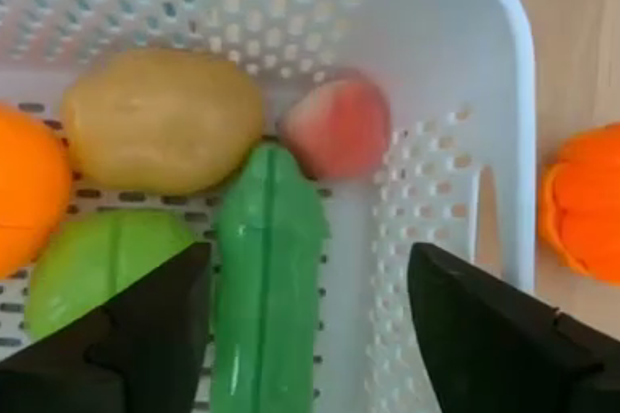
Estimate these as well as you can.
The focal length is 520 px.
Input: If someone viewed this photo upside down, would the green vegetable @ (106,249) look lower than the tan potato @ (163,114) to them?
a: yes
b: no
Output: b
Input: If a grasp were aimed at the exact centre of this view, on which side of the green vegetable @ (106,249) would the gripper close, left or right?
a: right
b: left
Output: a
